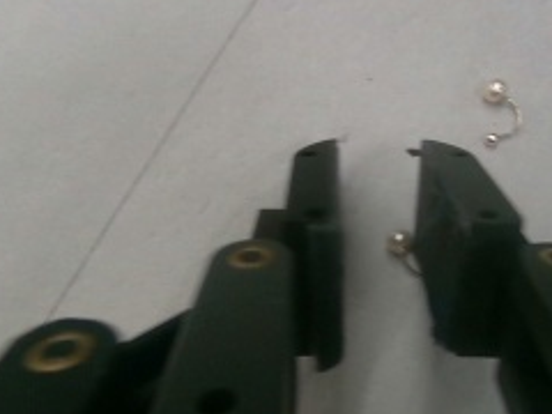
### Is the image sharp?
No, it's soft and a bit blurry

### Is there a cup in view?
No, there isn't one

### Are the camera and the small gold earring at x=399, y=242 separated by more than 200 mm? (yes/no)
no

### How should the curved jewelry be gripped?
Gently, with a light, precise pinch

